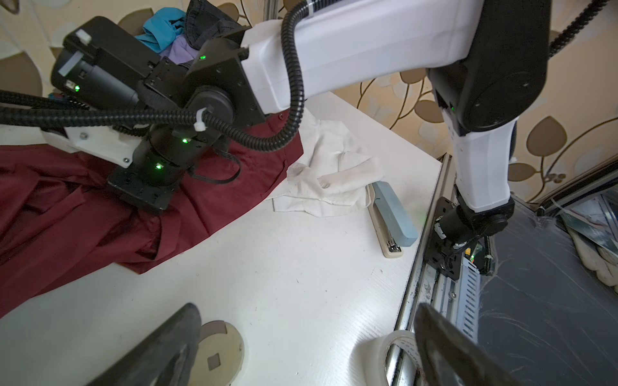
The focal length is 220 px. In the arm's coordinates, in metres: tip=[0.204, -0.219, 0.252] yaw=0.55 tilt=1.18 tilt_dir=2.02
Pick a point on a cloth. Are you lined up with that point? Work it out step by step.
Cloth: pixel (323, 188)
Going straight down, the gripper lands at: (262, 364)
Offset right in the picture ≈ 0.084 m
Offset up in the picture ≈ 0.260 m
Picture right, in the arm's axes = (cos(yaw), sin(yaw)) = (cos(0.55), sin(0.55)) = (0.853, 0.523)
Picture up, in the arm's axes = (-sin(yaw), cos(yaw)) = (-0.523, 0.853)
Move = offset right × picture right + offset up × picture up = 0.084 × (0.853, 0.523) + 0.260 × (-0.523, 0.853) = (-0.064, 0.266) m
Goal = tip + move = (0.204, -0.219) + (-0.064, 0.266) = (0.140, 0.047) m
Distance to move = √((-0.064)² + 0.266²) = 0.274 m
Lined up (within 0.02 m)? 0.274 ≥ 0.02, so no
